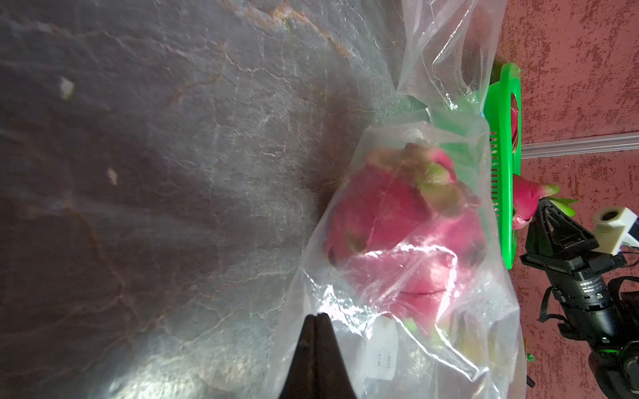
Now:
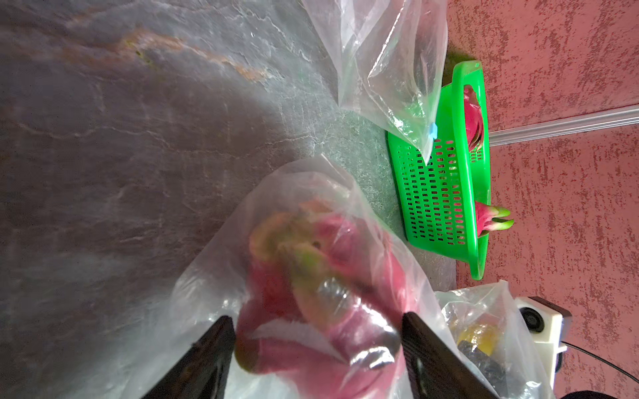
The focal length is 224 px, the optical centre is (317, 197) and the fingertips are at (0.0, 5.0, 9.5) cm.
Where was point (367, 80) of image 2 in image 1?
[430, 66]
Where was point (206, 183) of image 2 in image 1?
[311, 128]
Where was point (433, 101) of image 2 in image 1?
[482, 94]
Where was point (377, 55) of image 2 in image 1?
[443, 44]
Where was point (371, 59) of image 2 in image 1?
[436, 48]
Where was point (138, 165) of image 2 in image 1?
[276, 101]
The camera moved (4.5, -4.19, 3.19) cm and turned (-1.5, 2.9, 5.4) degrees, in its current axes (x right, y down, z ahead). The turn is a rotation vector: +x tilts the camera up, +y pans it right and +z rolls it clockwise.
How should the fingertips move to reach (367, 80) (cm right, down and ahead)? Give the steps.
In image 1: (430, 66)
Lens distortion: small
Without the rotation = (430, 66) rotated by (1.5, -2.9, -5.4) degrees = (405, 52)
Parallax in x = 405 - 367 = 38 px
Pixels from centre = 405 - 317 = 88 px
Depth = (focal length * move right - pixels from centre * move ahead) / parallax = (224 * 4.5 - 88 * 3.19) / 38 = (1008 - 280.72) / 38 = 727.28 / 38 = 19.1 cm
Right of the camera: about 4.3 cm
Down from the camera: about -9.5 cm
Offset = (right, down, depth) - fingertips = (4.3, -9.5, 19.1) - (0.0, 5.0, 9.5) = (4.3, -14.5, 9.6) cm
If I closed now, would that point be between the fingertips? no
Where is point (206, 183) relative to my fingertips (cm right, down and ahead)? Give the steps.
In image 1: (311, 128)
Lens distortion: small
Without the rotation = (311, 128) rotated by (1.5, -2.9, -5.4) degrees = (293, 123)
Parallax in x = 293 - 206 = 87 px
Pixels from centre = 293 - 317 = -24 px
Depth = (focal length * move right - pixels from centre * move ahead) / parallax = (224 * 4.5 - (-24) * 3.19) / 87 = (1008 - (-76.56)) / 87 = 1084.56 / 87 = 12.5 cm
Right of the camera = (x - centre x) * depth / focal length = (206 - 317) * 12.5 / 224 = -6.2 cm
Down from the camera = (y - centre y) * depth / focal length = (183 - 197) * 12.5 / 224 = -0.8 cm
Offset = (right, down, depth) - fingertips = (-6.2, -0.8, 12.5) - (0.0, 5.0, 9.5) = (-6.2, -5.8, 3.0) cm
If I closed now, would that point be between the fingertips? no
